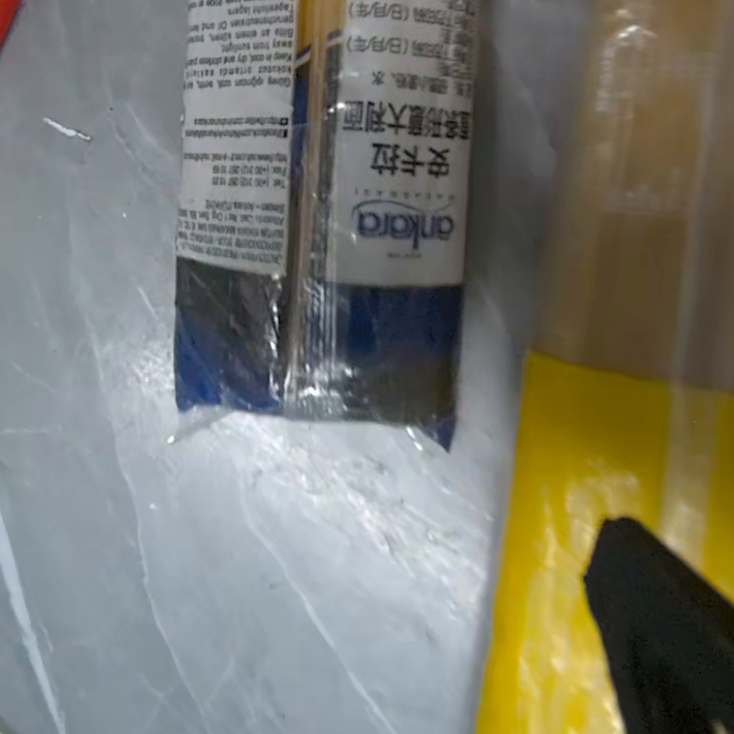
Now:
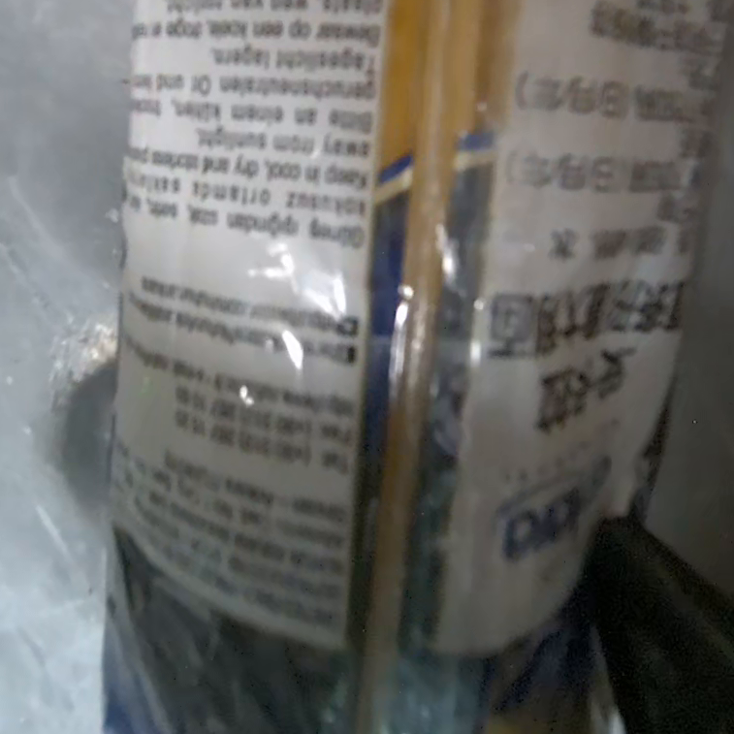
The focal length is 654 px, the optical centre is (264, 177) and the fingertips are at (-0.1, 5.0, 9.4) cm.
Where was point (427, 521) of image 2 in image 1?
[320, 211]
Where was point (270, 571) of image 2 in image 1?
[252, 242]
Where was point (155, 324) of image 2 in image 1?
[202, 139]
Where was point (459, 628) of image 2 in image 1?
[335, 266]
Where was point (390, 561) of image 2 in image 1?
[304, 231]
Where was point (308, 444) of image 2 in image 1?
[268, 177]
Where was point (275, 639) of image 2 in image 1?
[253, 275]
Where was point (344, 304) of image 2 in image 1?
[281, 112]
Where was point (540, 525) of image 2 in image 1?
[381, 223]
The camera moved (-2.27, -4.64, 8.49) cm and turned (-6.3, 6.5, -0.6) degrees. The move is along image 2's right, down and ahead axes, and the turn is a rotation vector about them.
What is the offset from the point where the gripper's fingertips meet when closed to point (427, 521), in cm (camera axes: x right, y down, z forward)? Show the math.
In image 1: (320, 211)
Lens distortion: small
Corrected for the turn = (320, 211) rotated by (6.3, -6.5, 0.6) degrees = (246, 139)
Shift in y = 139 - 521 = -382 px
Pixels from centre = 139 - 177 = -38 px
Depth = (focal length × move down - pixels from centre × move ahead) / shift = (654 × (-4.64) - (-38) × 8.49) / (-382) = (-3034.56 - (-322.62)) / (-382) = -2711.94 / (-382) = 7.1 cm
Right of the camera ≈ 1.8 cm
Down from the camera ≈ 3.5 cm
Offset = (right, down, depth) - fingertips = (1.8, 3.5, 7.1) - (-0.1, 5.0, 9.4) = (1.9, -1.5, -2.3) cm
Between the fingers? no
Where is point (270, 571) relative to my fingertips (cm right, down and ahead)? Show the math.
In image 1: (252, 242)
Lens distortion: small
Corrected for the turn = (252, 242) rotated by (6.3, -6.5, 0.6) degrees = (177, 170)
Shift in y = 170 - 571 = -401 px
Pixels from centre = 170 - 177 = -7 px
Depth = (focal length × move down - pixels from centre × move ahead) / shift = (654 × (-4.64) - (-7) × 8.49) / (-401) = (-3034.56 - (-59.43)) / (-401) = -2975.13 / (-401) = 7.4 cm
Right of the camera ≈ 0.0 cm
Down from the camera ≈ 4.2 cm
Offset = (right, down, depth) - fingertips = (0.0, 4.2, 7.4) - (-0.1, 5.0, 9.4) = (0.1, -0.8, -2.0) cm
Between the fingers? maybe
